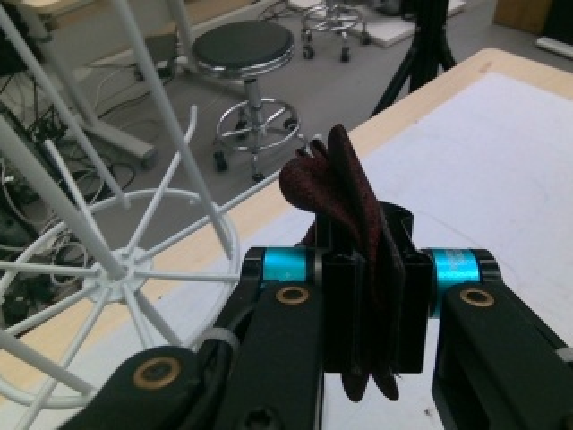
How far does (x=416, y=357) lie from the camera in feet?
0.28

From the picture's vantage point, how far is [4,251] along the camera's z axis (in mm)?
1310

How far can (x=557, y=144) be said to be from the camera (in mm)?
472

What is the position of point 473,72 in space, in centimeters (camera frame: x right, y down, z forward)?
(32.2, -24.5, 63.9)

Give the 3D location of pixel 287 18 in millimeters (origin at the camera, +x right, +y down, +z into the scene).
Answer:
(9, -1198, 2376)

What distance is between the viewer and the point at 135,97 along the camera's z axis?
1964 millimetres

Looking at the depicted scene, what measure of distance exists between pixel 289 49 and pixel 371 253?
119.5cm

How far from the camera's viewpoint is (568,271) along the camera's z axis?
1.162 feet

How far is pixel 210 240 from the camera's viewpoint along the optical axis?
17.55 inches

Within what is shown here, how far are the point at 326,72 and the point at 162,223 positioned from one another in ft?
3.64

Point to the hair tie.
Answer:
[355,223]

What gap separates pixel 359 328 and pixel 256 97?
4.480ft

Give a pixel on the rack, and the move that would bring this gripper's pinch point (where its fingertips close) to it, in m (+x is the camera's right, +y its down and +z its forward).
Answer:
(122,269), offset (-0.085, 0.014, 0.050)

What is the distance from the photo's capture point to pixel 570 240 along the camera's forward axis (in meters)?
0.38

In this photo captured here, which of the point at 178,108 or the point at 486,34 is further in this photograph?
the point at 486,34

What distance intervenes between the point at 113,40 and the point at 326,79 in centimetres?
93.3

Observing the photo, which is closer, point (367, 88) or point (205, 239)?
point (205, 239)

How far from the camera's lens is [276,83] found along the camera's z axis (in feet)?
6.31

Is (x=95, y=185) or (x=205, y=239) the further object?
(x=95, y=185)
